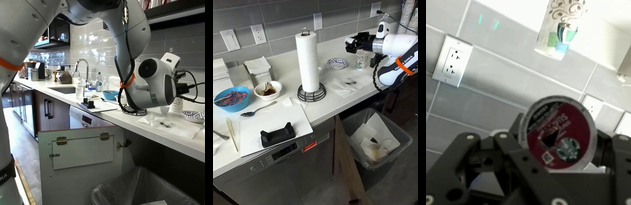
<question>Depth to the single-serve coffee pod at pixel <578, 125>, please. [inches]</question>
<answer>5.7</answer>
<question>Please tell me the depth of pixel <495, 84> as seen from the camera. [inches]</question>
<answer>22.3</answer>
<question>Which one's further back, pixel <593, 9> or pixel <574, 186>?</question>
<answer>pixel <593, 9></answer>
